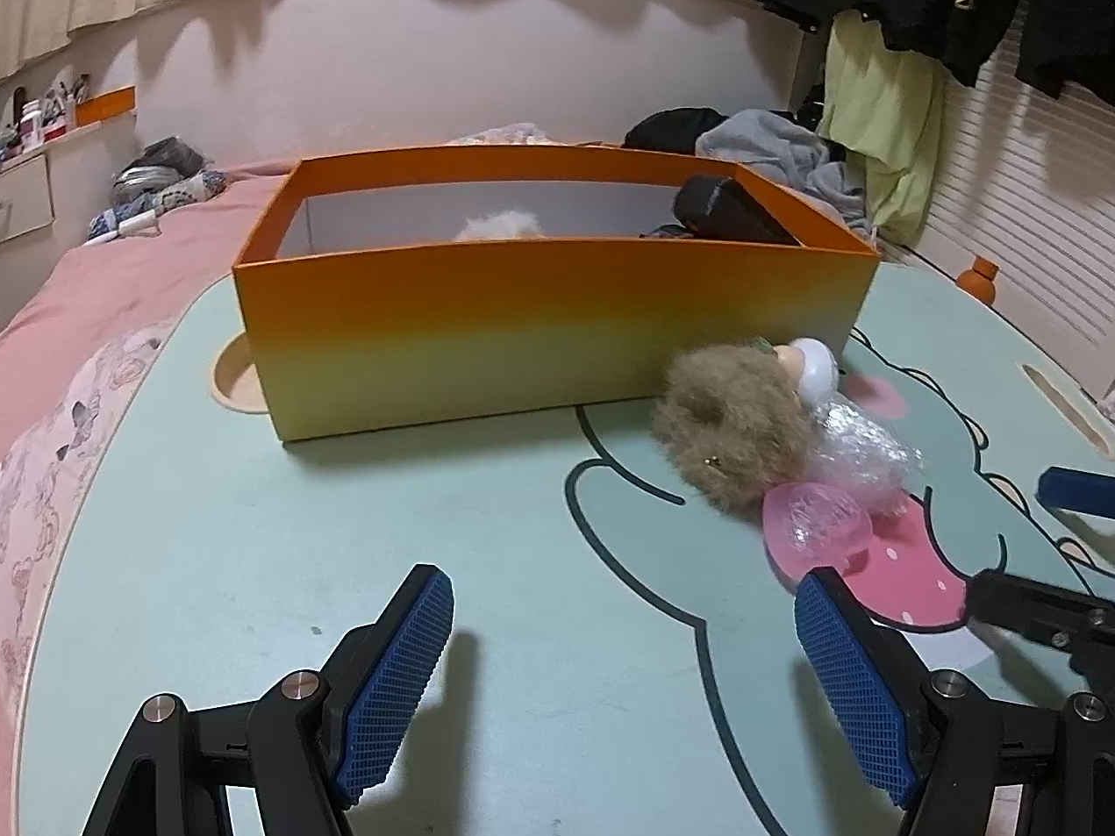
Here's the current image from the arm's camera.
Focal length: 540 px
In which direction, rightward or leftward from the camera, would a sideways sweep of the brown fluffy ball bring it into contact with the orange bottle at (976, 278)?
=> Rightward.
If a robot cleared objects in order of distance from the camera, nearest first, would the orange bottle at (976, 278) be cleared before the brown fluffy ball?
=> No.
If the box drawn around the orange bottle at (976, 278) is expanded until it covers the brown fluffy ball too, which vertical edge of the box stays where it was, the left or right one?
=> Right.
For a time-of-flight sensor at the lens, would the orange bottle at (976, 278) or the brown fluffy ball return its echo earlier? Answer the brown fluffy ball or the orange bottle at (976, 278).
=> The brown fluffy ball.
